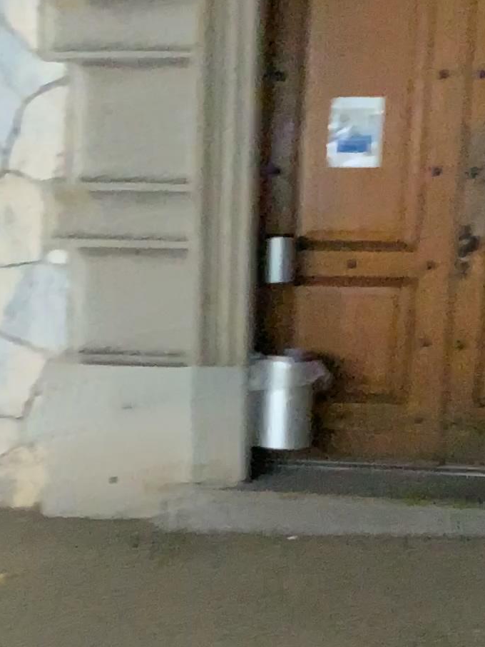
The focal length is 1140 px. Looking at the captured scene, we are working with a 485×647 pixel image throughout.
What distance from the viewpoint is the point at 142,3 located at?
16.3ft

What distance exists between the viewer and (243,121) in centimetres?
491

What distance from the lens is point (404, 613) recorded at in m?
4.03

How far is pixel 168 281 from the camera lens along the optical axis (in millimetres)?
5021
